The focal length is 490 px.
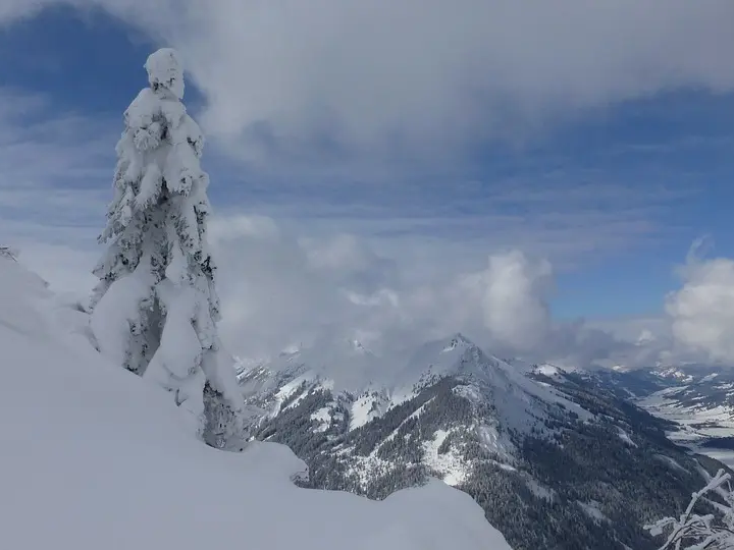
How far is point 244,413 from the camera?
14276 millimetres

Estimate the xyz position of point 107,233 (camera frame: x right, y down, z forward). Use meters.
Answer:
(-7.48, -1.18, 13.32)

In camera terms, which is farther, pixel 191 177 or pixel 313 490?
pixel 191 177

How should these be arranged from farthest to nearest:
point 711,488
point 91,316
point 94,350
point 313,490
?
point 91,316, point 94,350, point 313,490, point 711,488

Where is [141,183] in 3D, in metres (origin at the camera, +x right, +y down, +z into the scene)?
(-6.25, -2.49, 12.85)

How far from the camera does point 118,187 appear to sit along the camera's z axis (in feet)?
43.2

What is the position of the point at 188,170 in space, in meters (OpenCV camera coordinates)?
(-4.89, -2.81, 12.74)

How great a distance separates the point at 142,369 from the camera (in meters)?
13.5

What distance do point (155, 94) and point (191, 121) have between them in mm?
1240

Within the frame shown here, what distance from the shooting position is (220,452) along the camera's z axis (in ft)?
23.6

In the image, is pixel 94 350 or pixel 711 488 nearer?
pixel 711 488

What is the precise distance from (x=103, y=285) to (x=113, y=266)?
902 millimetres

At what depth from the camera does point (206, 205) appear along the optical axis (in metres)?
13.2

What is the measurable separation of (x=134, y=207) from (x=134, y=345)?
393 cm

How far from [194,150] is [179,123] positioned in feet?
2.60

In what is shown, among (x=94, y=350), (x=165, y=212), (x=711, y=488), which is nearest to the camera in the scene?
(x=711, y=488)

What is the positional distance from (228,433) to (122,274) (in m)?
5.57

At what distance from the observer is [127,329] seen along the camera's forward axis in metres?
12.6

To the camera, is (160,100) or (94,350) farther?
(160,100)

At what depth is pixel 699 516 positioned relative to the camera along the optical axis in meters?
5.25

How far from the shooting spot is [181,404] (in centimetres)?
1134

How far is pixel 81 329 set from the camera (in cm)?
1030

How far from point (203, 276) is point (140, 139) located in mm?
4050
